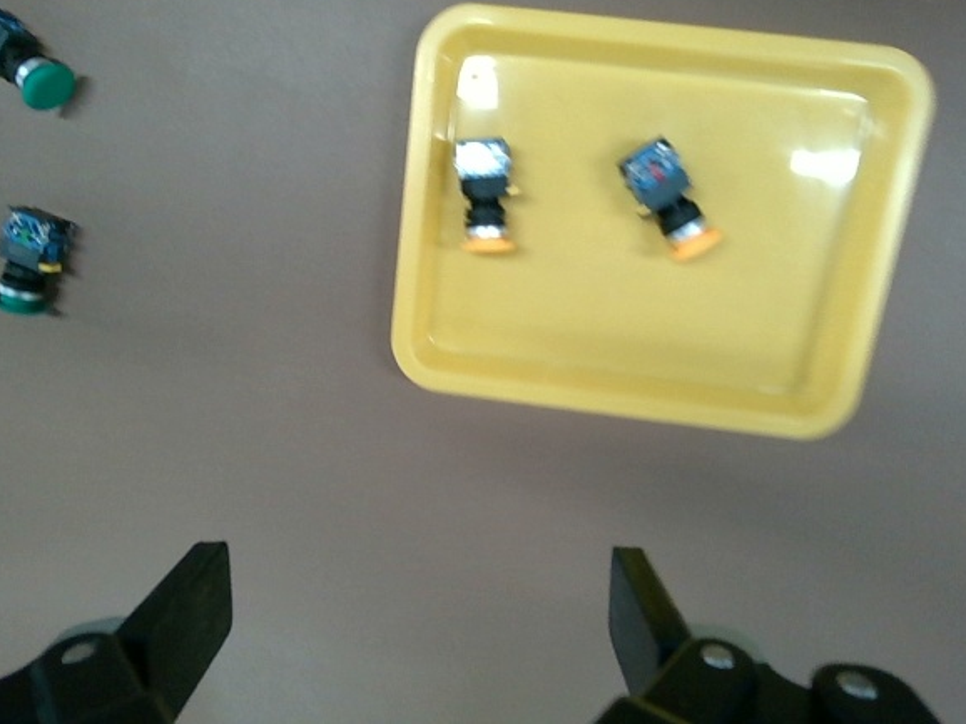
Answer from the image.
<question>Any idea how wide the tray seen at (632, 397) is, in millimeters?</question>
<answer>For the tray seen at (632, 397), the width is 337mm.</answer>
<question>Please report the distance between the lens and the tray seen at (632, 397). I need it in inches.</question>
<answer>The tray seen at (632, 397) is at a depth of 18.7in.</answer>
